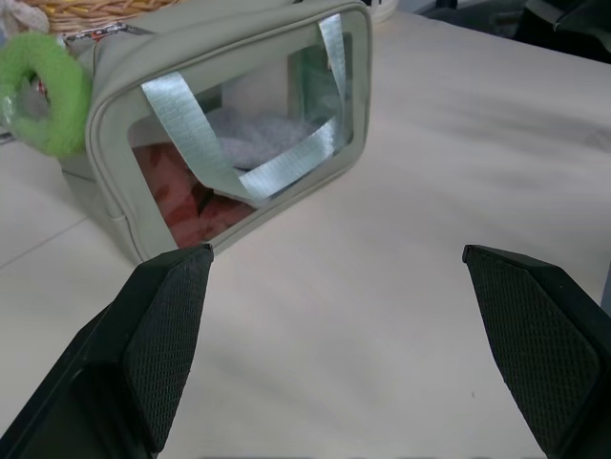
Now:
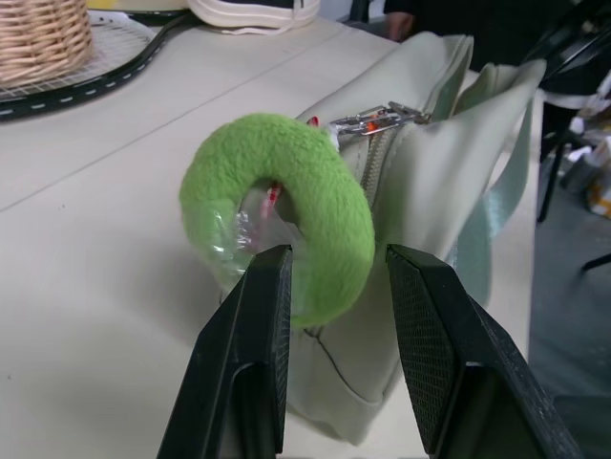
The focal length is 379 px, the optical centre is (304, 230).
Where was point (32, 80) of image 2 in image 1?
hidden
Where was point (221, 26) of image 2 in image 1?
hidden
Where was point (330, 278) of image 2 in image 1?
moved
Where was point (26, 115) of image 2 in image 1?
hidden
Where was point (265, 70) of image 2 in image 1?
hidden
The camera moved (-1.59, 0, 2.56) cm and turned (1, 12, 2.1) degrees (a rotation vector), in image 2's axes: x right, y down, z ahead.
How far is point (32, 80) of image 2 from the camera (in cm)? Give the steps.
Match in image 1: hidden, so can't triangulate
Estimated depth ≈ 36.6 cm
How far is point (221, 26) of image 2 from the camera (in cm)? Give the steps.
Match in image 1: hidden, so can't triangulate
Estimated depth ≈ 57.5 cm
